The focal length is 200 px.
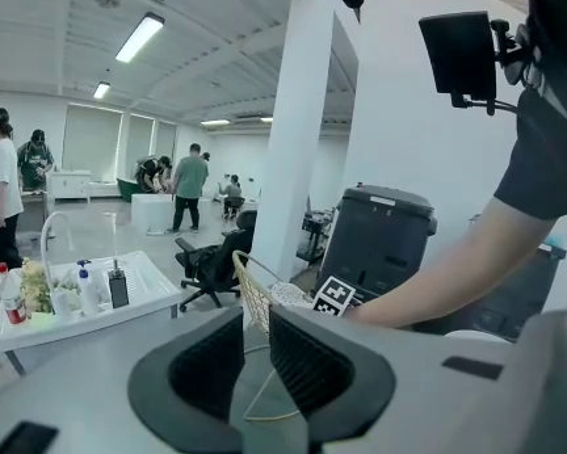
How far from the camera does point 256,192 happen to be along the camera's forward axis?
190.13 inches

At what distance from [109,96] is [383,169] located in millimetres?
5857

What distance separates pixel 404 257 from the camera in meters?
1.027

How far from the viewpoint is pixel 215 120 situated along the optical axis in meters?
4.634

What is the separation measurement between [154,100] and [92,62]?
6.316 ft

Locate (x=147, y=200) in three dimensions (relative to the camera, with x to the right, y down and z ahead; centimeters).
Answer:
(-239.3, -44.5, 299.8)

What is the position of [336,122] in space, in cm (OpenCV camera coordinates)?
(128.5, -238.3, 421.8)

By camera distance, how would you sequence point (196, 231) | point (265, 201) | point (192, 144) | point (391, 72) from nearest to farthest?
point (265, 201) < point (391, 72) < point (192, 144) < point (196, 231)

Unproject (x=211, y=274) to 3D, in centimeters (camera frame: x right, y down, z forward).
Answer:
(-55.3, 38.6, 148.4)

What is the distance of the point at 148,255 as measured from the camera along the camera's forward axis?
2348mm

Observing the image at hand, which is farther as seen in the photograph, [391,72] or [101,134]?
[101,134]

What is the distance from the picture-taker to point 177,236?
310.9 cm

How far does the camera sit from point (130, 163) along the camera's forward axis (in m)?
4.432

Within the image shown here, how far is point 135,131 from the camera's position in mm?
4239

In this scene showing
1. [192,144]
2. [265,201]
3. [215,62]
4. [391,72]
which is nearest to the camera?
[265,201]

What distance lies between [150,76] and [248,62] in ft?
7.262

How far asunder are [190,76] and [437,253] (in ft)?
12.639

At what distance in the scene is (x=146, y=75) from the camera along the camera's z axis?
2.499 m

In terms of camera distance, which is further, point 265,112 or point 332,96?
point 265,112

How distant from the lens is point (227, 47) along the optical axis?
73.45 inches

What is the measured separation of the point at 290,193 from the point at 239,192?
3755 millimetres

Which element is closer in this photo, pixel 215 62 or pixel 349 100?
pixel 215 62

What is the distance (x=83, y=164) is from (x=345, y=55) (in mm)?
6115
